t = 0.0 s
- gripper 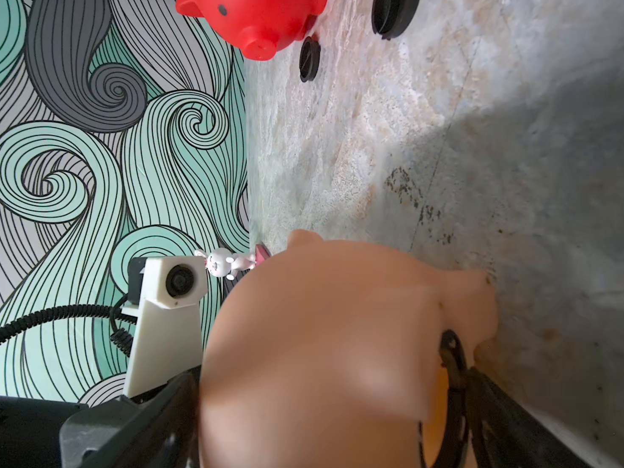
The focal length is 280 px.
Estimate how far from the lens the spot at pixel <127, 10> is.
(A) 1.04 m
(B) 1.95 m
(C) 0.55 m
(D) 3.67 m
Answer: C
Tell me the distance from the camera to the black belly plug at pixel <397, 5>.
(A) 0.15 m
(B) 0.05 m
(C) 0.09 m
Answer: A
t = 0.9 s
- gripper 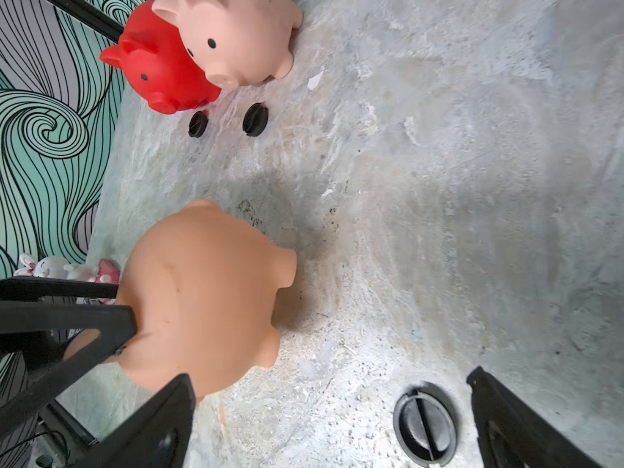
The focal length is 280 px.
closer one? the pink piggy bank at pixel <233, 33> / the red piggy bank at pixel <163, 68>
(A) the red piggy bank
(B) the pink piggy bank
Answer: B
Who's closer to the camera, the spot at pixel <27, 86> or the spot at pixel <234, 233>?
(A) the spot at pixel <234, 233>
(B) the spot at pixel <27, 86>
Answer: A
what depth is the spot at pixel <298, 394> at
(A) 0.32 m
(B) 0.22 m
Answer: B
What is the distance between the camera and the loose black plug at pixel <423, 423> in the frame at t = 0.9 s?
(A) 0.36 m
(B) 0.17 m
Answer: B
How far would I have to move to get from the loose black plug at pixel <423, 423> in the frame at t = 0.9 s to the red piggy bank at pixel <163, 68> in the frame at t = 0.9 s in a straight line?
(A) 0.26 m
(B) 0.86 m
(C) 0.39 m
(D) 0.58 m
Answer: C
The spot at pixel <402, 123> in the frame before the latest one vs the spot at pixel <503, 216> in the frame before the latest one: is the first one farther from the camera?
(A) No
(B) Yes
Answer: B
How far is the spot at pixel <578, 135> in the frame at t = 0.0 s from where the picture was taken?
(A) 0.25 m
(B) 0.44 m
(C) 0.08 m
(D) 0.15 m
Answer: C
